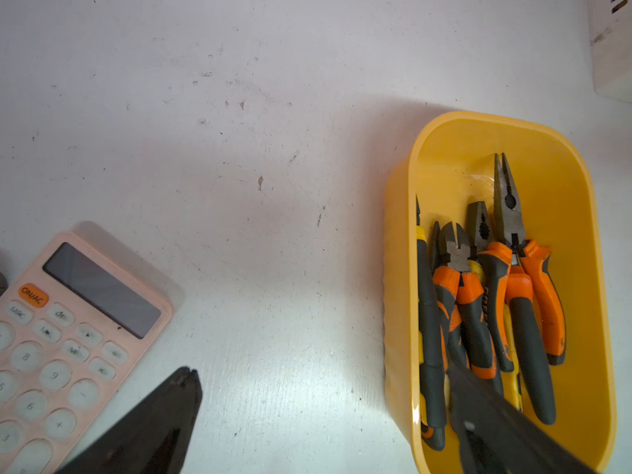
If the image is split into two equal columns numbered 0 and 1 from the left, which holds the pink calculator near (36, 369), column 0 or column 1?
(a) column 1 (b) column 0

b

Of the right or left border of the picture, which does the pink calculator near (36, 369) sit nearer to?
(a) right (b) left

b

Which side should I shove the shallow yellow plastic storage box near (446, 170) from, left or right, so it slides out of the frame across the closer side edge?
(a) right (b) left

b

